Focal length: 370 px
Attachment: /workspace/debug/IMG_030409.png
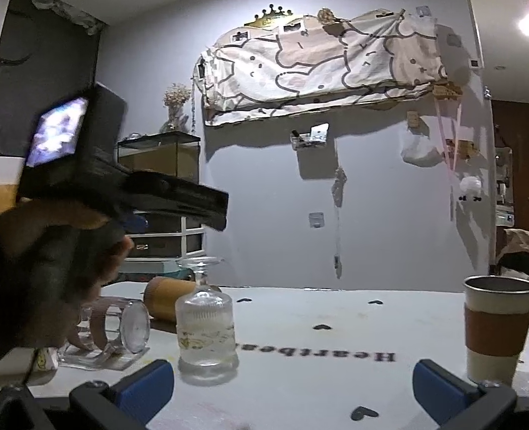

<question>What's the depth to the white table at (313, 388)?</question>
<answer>0.34 m</answer>
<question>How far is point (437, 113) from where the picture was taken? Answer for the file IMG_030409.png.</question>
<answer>1.21 m</answer>
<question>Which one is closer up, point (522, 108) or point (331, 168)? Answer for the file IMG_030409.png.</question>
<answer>point (331, 168)</answer>
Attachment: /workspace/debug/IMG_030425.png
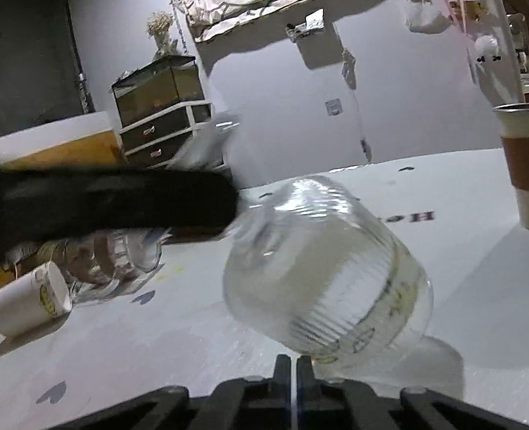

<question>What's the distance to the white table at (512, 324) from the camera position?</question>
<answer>0.16 m</answer>
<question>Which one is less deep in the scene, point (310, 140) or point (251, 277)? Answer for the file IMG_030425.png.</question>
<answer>point (251, 277)</answer>
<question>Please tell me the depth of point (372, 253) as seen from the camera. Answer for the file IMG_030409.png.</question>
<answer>1.33 m</answer>
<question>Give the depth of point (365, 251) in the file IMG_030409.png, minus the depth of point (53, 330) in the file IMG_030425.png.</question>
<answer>0.98 m</answer>
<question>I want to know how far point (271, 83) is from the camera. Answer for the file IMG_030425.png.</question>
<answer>1.33 m</answer>
